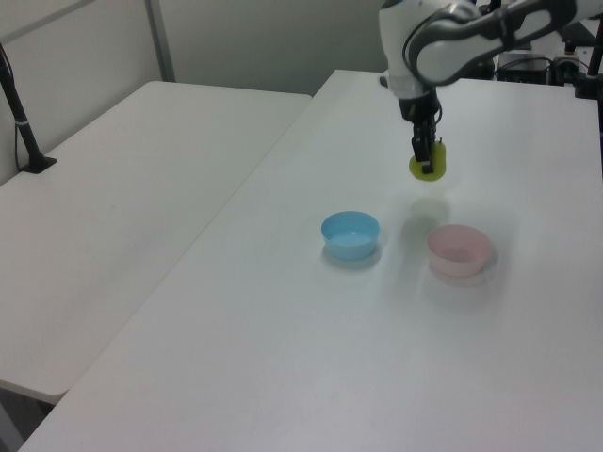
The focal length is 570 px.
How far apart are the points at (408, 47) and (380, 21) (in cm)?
7.0
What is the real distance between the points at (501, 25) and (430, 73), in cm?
13.0
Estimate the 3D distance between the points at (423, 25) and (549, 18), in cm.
22.8
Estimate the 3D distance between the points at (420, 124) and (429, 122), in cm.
4.7
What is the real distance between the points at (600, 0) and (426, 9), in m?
0.275
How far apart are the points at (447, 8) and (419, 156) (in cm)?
28.9
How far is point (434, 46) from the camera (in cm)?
92.2
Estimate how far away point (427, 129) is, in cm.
114.5
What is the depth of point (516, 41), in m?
0.886
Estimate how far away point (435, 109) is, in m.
1.121
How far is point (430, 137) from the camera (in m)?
1.152
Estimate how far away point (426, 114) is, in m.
1.115
